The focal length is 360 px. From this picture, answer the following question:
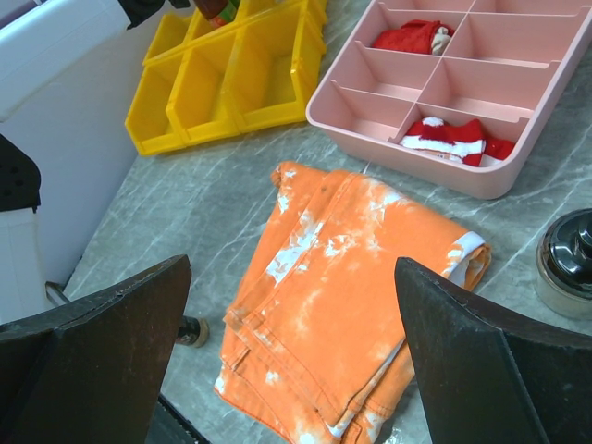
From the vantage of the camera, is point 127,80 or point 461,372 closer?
point 461,372

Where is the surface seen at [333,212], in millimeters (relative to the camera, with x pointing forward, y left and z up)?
(414, -35, 9)

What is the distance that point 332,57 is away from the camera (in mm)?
568

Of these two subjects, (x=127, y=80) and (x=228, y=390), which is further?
(x=127, y=80)

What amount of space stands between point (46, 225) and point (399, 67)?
69.2cm

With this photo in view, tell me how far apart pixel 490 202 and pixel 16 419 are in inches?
15.67

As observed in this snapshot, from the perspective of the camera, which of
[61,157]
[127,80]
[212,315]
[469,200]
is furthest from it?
[127,80]

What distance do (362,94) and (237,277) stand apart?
0.286 m

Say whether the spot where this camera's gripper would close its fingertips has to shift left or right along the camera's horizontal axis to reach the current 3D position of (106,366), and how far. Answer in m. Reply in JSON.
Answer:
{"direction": "left", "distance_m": 0.043}

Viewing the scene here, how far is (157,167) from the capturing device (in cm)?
69.3

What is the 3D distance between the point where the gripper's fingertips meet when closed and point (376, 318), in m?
0.227

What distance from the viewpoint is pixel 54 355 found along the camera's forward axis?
0.232 ft

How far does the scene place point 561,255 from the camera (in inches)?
9.12

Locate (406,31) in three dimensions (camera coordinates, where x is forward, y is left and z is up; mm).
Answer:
(439, -126, 229)

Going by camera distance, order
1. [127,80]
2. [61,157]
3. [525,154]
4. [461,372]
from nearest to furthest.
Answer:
[461,372] → [525,154] → [61,157] → [127,80]

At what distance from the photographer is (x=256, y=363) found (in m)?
0.399

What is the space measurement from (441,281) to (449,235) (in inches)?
9.36

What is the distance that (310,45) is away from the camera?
0.526 meters

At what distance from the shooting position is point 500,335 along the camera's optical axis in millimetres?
70

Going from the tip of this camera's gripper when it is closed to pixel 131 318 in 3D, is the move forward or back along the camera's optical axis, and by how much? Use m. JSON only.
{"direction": "back", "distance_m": 0.048}

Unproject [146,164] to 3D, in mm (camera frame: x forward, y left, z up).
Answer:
(718, 309, 111)

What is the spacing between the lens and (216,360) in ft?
1.530

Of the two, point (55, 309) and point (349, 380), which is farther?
point (349, 380)

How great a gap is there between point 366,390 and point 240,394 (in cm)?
15.1

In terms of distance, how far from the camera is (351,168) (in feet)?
1.553

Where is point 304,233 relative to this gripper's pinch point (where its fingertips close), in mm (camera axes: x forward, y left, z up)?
(274, -8, 3)

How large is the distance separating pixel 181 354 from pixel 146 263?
7.19 inches
